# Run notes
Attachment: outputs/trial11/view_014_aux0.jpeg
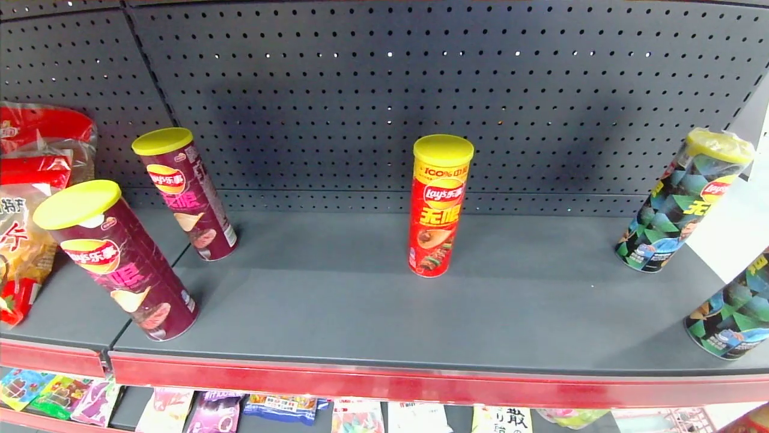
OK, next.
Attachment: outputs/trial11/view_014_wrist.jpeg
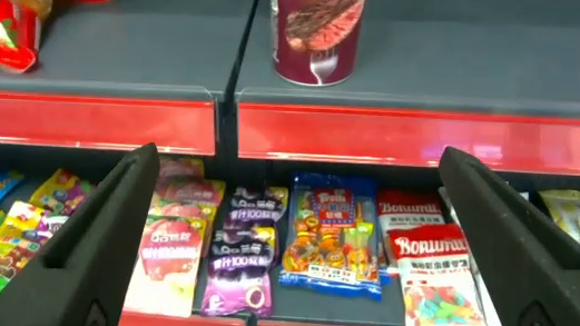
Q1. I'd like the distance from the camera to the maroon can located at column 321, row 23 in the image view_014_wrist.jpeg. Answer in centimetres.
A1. In camera coordinates, the maroon can located at column 321, row 23 in the image view_014_wrist.jpeg has a depth of 24.3 cm.

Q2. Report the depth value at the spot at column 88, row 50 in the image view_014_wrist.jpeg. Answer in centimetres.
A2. The distance from the camera to the spot at column 88, row 50 in the image view_014_wrist.jpeg is 31.1 cm.

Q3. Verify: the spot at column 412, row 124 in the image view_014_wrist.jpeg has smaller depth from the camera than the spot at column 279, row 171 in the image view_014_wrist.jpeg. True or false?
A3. True

